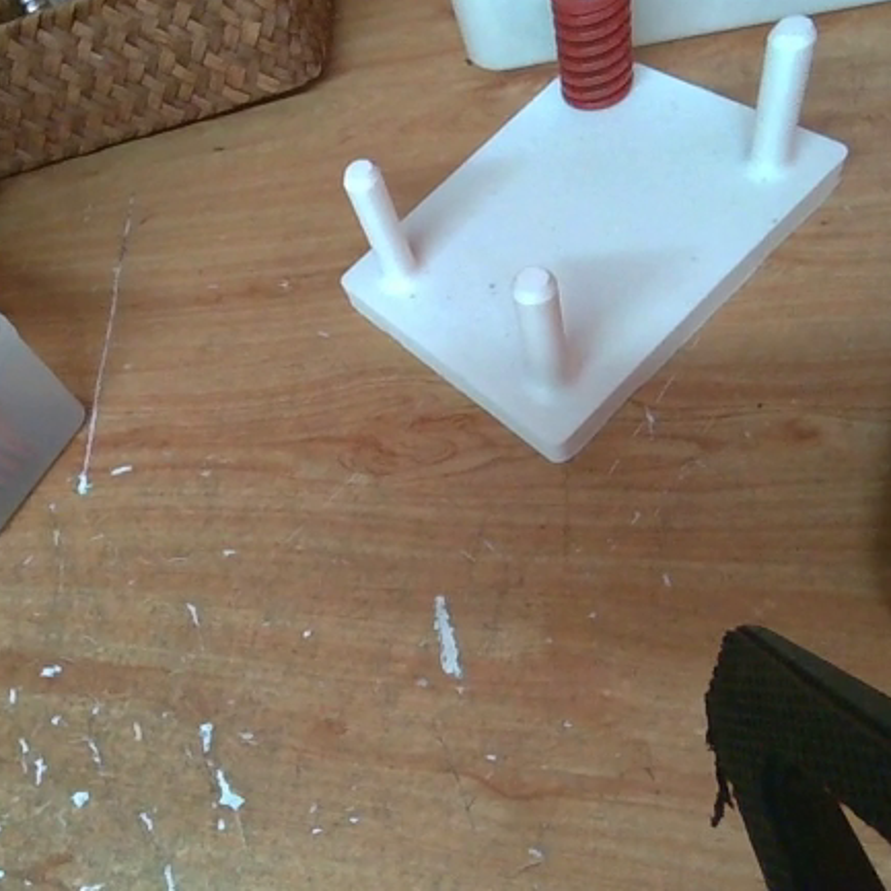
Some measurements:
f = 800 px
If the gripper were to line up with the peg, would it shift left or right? right
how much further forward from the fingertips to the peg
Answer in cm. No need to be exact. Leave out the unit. 22
